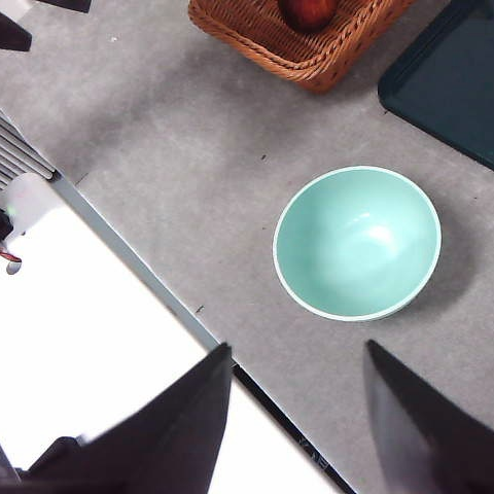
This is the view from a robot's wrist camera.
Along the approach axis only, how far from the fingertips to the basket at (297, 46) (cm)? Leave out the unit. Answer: 42.4
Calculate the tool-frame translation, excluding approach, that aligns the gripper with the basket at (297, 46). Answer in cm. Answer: right: 0.3 / up: 9.0
